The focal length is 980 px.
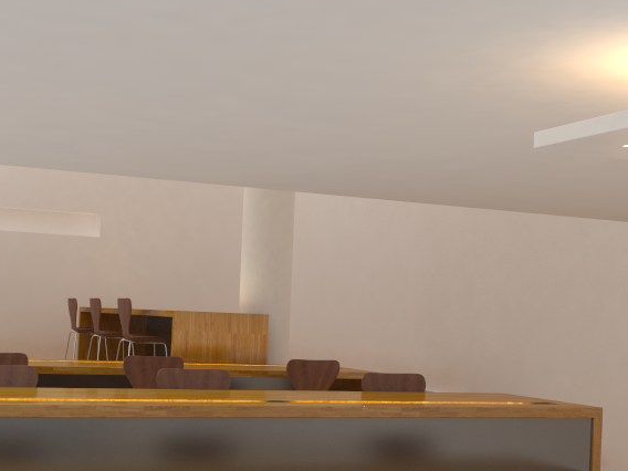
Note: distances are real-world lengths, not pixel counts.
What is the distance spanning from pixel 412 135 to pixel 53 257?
9446 mm

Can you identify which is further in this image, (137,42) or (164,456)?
(164,456)

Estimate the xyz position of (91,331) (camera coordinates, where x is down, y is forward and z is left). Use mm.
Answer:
(932, 9418, 2178)

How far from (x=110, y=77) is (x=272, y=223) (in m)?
6.91

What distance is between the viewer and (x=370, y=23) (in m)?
0.88

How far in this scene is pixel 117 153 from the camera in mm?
1617

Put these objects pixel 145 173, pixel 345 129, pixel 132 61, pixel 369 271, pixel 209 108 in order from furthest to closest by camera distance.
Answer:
pixel 369 271 → pixel 145 173 → pixel 345 129 → pixel 209 108 → pixel 132 61

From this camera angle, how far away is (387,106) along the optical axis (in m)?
1.22

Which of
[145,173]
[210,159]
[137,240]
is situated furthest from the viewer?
[137,240]

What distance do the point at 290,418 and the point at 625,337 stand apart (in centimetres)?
335

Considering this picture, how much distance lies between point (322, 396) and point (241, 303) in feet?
11.5

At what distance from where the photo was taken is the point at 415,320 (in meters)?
8.94

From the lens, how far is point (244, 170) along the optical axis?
178 cm

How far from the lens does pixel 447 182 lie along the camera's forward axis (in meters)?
1.86

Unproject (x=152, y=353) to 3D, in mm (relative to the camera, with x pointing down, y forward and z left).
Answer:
(1219, 10022, 1677)

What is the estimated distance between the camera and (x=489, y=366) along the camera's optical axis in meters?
7.91

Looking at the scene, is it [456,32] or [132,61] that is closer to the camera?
[456,32]

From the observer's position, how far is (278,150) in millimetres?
1555

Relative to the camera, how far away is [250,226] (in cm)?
804

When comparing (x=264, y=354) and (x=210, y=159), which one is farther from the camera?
(x=264, y=354)

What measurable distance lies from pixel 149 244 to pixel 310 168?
931 centimetres

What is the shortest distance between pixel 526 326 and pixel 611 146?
6.73 metres

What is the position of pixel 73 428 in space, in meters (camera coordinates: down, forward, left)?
(0.74, 3.66, 0.92)
